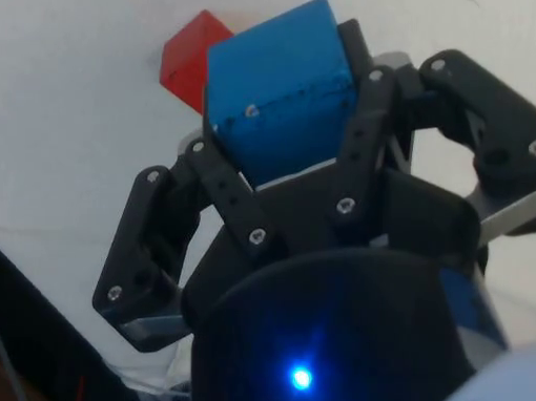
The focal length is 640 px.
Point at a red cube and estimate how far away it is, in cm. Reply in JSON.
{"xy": [187, 63], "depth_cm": 47.0}
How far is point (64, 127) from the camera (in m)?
0.600
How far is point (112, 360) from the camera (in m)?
0.939
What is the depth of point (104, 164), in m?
0.634
